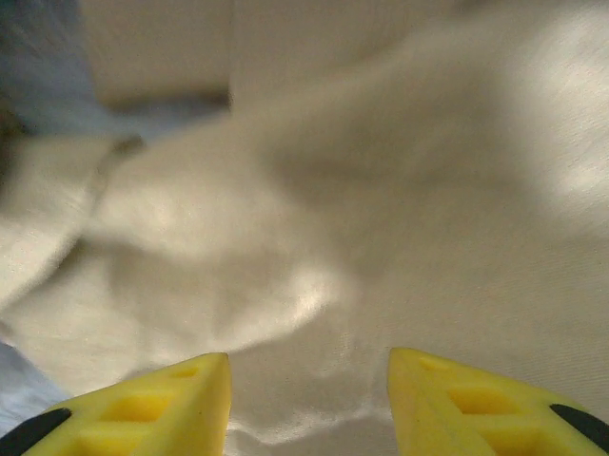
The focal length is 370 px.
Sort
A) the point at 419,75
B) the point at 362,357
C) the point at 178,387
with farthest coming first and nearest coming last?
the point at 362,357, the point at 419,75, the point at 178,387

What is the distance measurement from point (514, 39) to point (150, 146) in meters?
0.148

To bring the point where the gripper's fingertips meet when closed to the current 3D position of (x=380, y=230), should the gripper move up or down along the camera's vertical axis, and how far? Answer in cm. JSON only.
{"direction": "up", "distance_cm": 3.5}

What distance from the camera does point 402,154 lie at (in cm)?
14.9

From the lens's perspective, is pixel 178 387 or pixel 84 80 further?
pixel 84 80

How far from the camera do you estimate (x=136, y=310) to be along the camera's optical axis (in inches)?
7.52

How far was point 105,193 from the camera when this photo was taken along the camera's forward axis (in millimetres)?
161

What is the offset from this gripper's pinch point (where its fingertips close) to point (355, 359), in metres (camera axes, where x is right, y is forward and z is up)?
(0.021, 0.072, -0.023)

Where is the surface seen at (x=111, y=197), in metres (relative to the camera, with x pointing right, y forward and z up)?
(-0.085, 0.161, 0.014)

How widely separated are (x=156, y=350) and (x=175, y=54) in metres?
0.146

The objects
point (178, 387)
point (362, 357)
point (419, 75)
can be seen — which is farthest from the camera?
point (362, 357)

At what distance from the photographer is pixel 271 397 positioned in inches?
7.05

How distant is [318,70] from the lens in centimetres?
15.3

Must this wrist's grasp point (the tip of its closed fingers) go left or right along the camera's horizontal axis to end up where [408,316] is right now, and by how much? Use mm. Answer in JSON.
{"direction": "right", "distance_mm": 43}

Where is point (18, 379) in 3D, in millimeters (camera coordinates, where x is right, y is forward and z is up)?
(-174, 223, -92)

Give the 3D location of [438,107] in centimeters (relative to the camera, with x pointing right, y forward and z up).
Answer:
(5.1, 14.4, 4.7)

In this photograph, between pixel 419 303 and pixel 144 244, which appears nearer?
pixel 419 303

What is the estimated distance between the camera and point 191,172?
0.157 m

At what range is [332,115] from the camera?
15.4cm

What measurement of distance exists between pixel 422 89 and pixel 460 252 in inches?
2.59

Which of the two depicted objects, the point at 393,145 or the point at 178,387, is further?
the point at 393,145

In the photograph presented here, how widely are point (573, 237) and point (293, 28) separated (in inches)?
5.41

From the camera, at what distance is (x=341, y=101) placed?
0.499 ft

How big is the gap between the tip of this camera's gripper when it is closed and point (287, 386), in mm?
92

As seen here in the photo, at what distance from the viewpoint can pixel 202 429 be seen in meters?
0.071

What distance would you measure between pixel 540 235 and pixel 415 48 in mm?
86

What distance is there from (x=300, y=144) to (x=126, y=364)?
14.9cm
